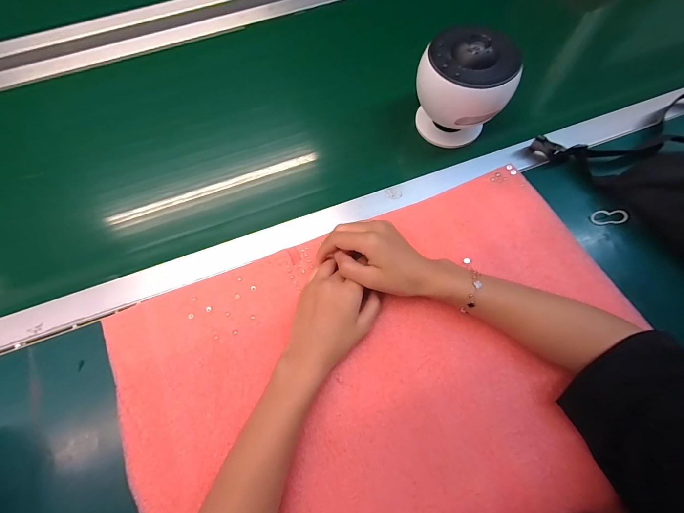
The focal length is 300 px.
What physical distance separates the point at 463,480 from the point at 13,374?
473mm

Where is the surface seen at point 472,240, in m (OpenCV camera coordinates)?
(0.155, -0.019, 0.360)

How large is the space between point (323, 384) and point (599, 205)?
1.324ft

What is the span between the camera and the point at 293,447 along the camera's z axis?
0.288m

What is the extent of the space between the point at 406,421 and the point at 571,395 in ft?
0.490

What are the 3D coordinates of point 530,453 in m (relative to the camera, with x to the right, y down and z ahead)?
(0.173, 0.181, 0.278)

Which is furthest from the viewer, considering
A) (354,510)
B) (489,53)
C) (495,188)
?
(495,188)

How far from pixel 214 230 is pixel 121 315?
0.454ft

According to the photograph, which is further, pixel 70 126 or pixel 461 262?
pixel 70 126

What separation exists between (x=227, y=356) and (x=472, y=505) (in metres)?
0.265

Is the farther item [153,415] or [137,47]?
[137,47]

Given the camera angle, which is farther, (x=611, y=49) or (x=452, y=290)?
(x=611, y=49)

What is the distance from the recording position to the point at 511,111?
1121 millimetres

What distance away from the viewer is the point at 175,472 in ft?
0.919

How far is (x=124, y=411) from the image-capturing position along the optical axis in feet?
0.985

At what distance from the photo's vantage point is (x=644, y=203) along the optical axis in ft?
1.178

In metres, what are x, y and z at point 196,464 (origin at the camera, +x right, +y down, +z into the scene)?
(-0.135, 0.194, 0.282)

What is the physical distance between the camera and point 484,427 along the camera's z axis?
0.937ft

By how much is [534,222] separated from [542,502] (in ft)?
0.922

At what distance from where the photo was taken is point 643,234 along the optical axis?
0.361 metres

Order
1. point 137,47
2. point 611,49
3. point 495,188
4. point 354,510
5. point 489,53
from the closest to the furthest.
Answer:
1. point 354,510
2. point 489,53
3. point 495,188
4. point 137,47
5. point 611,49

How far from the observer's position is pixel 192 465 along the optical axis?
0.282 metres

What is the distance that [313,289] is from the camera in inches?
12.14
